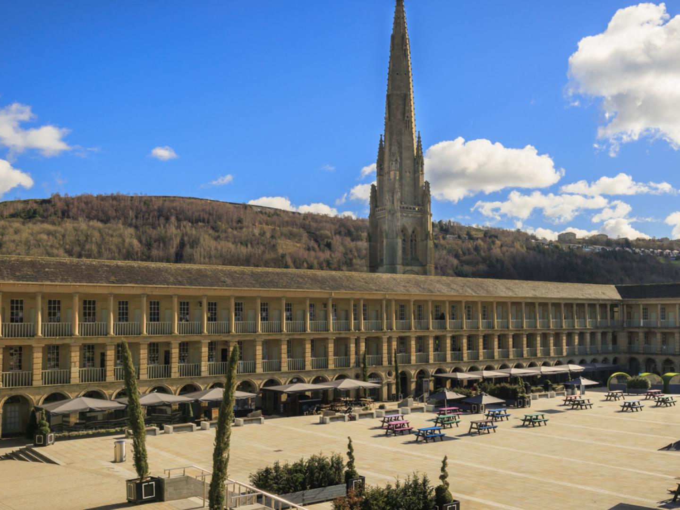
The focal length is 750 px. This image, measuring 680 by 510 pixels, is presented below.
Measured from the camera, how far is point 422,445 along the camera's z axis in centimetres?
3318

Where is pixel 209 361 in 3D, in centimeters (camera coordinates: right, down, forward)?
(-764, 629, 4439)

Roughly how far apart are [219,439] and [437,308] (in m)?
40.0

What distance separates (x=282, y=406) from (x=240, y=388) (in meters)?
2.84

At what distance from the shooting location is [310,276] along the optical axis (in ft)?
168

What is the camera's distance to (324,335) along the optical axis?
160 feet

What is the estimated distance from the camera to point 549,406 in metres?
47.8

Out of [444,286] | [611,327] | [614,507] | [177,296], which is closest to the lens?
[614,507]

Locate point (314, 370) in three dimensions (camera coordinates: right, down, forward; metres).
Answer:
(-1.60, 7.44, 48.06)

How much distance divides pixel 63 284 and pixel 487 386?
26.7 metres

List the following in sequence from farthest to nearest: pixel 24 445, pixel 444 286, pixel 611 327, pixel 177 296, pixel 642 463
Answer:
pixel 611 327 → pixel 444 286 → pixel 177 296 → pixel 24 445 → pixel 642 463

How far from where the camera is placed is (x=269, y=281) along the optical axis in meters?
47.7

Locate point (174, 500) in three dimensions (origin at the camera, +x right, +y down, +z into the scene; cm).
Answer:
(-500, 745, 2296)

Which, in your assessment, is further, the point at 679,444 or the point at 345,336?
the point at 345,336

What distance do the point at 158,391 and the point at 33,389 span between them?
23.5ft

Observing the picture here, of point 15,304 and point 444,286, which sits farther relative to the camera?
point 444,286

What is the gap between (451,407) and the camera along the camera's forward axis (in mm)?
43989

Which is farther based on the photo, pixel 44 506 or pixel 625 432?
pixel 625 432

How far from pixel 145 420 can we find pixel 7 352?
25.1 feet

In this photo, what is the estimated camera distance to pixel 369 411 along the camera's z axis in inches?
1730

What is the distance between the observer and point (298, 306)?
4856 centimetres

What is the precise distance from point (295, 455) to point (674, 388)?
37.3 m

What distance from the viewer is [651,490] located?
23.2m
